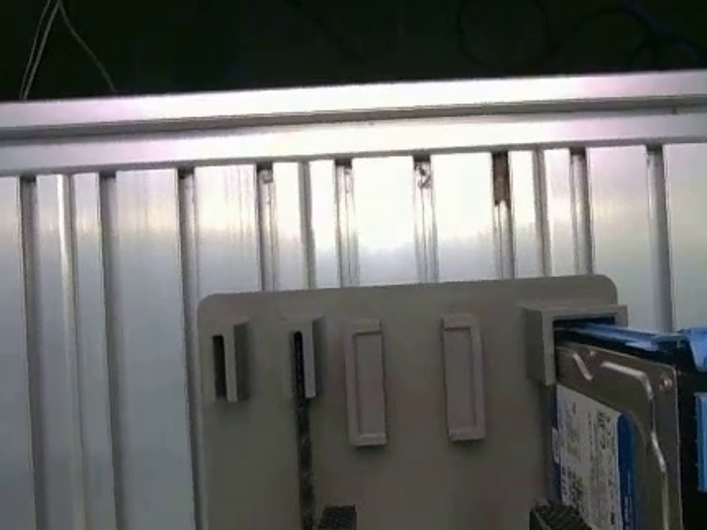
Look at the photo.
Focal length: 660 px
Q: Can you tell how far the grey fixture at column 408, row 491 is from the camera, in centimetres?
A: 31.7 centimetres
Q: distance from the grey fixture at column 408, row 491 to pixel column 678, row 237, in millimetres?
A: 188 millimetres
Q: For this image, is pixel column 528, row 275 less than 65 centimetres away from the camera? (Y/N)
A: Y
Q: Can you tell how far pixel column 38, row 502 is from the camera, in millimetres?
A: 337 millimetres
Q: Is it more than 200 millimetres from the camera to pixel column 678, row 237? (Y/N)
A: Y
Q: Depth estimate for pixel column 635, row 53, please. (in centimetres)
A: 115.3 centimetres
